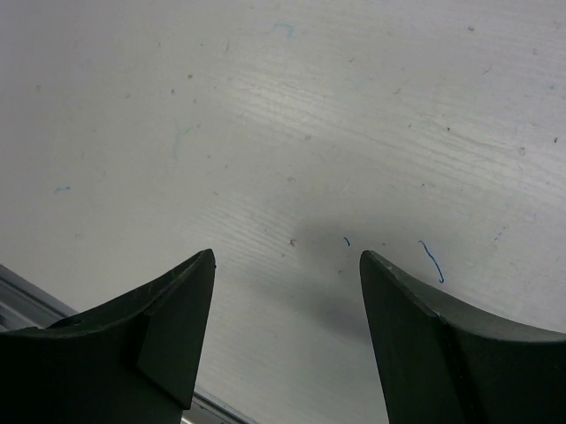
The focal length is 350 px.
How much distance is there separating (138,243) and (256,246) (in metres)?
0.089

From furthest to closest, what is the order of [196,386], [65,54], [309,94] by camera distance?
[65,54] > [196,386] > [309,94]

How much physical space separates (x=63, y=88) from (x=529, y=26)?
0.294m

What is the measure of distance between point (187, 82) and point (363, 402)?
21.8cm

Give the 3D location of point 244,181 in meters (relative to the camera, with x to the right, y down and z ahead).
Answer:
(-0.027, -0.022, 0.210)

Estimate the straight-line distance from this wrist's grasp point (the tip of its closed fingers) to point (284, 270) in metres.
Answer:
0.056

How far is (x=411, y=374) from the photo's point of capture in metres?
0.090

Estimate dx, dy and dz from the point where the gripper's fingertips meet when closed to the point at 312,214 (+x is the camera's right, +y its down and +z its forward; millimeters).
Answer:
(14, -20, 48)

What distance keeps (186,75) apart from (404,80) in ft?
0.437

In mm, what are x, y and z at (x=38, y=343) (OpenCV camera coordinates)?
(-34, 17, 47)

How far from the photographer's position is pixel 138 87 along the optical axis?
9.13 inches

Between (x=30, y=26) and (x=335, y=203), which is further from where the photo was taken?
(x=30, y=26)

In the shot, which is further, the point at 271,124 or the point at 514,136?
the point at 271,124

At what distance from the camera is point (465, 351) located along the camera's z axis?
6.2 cm

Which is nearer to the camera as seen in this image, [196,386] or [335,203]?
[335,203]

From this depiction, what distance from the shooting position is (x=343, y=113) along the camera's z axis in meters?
0.189

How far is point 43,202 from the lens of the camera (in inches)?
10.45

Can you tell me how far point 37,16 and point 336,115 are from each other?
0.245 m

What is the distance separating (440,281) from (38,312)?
0.296 m

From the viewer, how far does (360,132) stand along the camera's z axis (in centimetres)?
18.7

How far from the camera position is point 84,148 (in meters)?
0.250

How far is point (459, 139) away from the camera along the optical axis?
0.171 meters

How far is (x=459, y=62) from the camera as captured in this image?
17.0cm

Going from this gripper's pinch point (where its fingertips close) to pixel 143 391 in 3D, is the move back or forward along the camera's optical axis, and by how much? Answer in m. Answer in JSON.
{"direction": "back", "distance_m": 0.070}

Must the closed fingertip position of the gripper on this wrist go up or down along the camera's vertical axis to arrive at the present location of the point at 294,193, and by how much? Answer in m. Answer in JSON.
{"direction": "up", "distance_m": 0.031}

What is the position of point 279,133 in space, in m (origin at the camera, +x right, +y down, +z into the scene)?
(-0.006, -0.048, 0.201)

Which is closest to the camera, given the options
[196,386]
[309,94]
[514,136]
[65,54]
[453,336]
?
[453,336]
